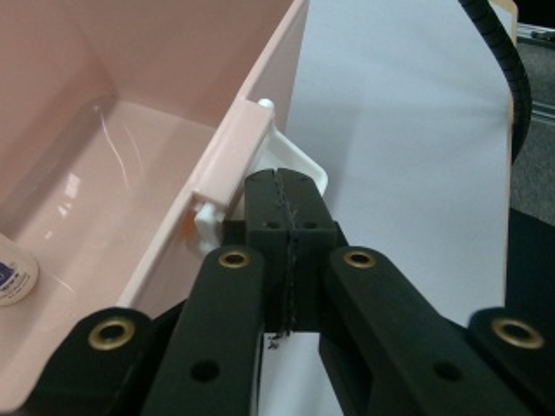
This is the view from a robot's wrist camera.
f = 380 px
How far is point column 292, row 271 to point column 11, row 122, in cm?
21.2 cm

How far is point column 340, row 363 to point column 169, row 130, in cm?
21.7 cm

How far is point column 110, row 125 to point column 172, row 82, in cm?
5.7 cm

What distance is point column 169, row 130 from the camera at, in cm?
25.4 cm

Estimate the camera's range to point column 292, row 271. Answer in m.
0.083 m

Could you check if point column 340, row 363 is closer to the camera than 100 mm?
Yes

